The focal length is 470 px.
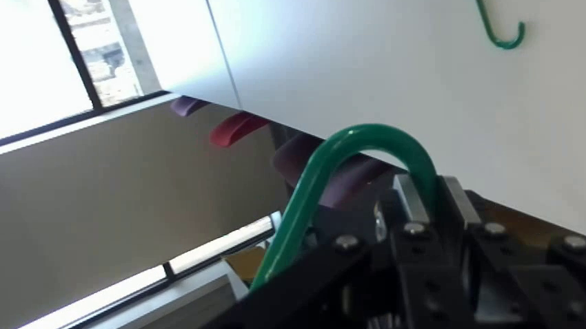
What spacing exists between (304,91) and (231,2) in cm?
42.6

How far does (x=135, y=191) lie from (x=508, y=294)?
139.25 inches

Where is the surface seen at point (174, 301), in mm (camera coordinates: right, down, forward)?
(-904, 1060, 3795)

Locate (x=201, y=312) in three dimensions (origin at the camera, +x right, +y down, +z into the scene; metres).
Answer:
(-0.726, 1.200, 3.941)

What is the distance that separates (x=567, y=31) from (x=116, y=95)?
3344 millimetres

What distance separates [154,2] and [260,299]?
245.1 centimetres

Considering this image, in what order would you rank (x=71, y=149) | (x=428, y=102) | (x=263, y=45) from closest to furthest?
(x=428, y=102) → (x=263, y=45) → (x=71, y=149)

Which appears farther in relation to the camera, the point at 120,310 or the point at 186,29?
the point at 120,310

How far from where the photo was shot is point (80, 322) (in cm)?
368.5

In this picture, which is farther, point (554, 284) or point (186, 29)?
point (186, 29)

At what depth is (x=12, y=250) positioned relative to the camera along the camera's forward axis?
3.20 metres

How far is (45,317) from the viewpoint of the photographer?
357.0 centimetres

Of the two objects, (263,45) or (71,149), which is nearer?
(263,45)

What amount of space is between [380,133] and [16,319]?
378.2 centimetres

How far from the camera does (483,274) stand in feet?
0.38

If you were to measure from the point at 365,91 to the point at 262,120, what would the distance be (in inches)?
43.63

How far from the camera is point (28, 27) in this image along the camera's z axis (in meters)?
3.13

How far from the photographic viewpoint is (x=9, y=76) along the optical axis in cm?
315.8

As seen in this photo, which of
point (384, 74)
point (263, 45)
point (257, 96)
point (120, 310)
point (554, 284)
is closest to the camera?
point (554, 284)

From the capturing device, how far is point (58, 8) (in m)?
3.17

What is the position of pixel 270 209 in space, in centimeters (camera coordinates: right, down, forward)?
(-17.6, 37.4, 397.6)

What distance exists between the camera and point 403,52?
80.3cm

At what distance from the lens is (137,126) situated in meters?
3.35
